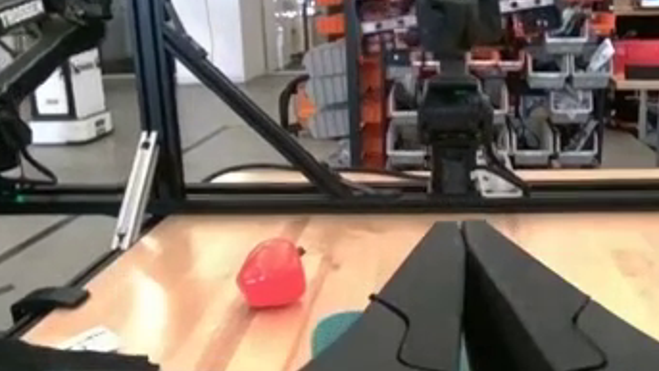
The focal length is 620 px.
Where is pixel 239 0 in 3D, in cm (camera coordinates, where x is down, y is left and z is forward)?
(-148.7, 71.3, 500.7)

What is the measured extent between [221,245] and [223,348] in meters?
0.226

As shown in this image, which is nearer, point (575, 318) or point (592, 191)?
point (575, 318)

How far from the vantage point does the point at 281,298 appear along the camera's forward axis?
22.35 inches

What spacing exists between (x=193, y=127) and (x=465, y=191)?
10.531 ft

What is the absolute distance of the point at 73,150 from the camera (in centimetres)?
389.1

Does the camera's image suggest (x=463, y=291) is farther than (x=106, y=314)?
No

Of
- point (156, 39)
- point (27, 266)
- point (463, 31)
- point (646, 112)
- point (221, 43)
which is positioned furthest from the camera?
point (221, 43)

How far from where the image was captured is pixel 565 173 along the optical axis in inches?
35.12

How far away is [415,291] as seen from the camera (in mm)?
75

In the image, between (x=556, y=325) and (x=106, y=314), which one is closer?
(x=556, y=325)

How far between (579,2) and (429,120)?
178.7cm

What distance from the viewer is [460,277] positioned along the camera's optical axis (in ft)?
0.261

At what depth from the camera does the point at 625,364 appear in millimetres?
57

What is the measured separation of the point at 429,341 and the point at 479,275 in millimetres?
22

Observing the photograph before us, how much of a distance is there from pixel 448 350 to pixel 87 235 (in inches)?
131.29

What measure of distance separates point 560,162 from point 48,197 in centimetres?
194.4

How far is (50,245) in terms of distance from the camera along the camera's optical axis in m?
3.072

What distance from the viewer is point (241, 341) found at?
52.8cm

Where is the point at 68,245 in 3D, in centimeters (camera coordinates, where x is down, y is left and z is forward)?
(26.9, 120.4, 306.6)

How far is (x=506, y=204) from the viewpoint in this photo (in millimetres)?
777

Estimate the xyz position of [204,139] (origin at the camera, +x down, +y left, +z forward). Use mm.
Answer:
(-269, 697, 3626)

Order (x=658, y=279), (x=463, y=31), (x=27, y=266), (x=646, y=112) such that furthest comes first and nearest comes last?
(x=646, y=112), (x=27, y=266), (x=658, y=279), (x=463, y=31)
